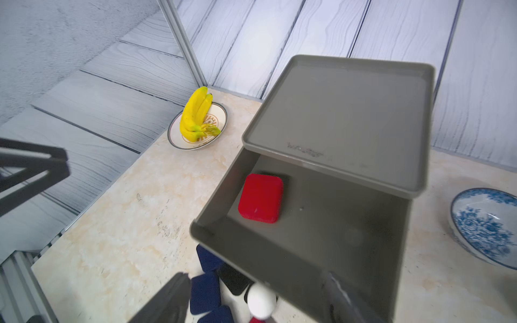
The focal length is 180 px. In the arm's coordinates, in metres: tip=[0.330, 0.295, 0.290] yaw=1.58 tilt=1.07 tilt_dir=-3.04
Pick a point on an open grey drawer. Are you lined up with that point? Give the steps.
Open grey drawer: pixel (280, 260)
Spot straight below the gripper: (284, 294)
Error right in the picture ~ 0.005 m (measured in the arm's xy plane; from this camera angle, the point appears left of the landing spot)
Error up in the picture ~ 0.028 m
Picture right, in the arm's axes = (cos(yaw), sin(yaw)) = (cos(1.58), sin(1.58)) = (-0.009, 1.000)
Picture up, in the arm's axes = (-sin(yaw), cos(yaw)) = (-1.000, -0.009)
Move = error right * picture right + error up * picture up = 0.005 * (-0.009, 1.000) + 0.028 * (-1.000, -0.009) = (-0.028, 0.005) m
Target = tip + move = (0.330, 0.295) + (-0.028, 0.005) = (0.302, 0.300) m
Length of the move = sqrt((-0.028)**2 + 0.005**2) = 0.028 m
Lined up (within 0.02 m)? 0.028 >= 0.02, so no
